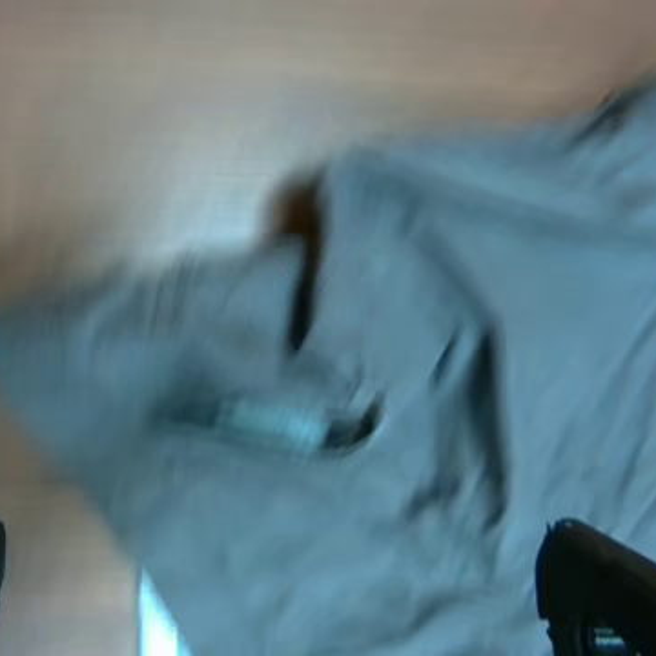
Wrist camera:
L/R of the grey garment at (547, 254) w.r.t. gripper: right
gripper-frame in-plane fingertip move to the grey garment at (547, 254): 16.3 cm right and 4.3 cm down
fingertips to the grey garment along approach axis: 26.8 cm
